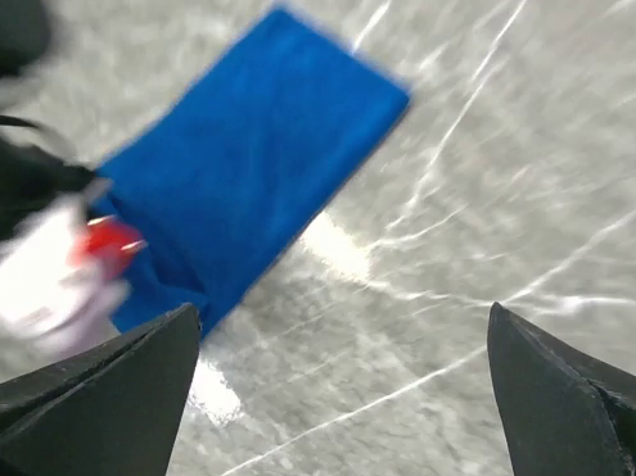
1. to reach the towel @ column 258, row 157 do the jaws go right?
no
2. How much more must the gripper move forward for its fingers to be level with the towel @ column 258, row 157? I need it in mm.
239
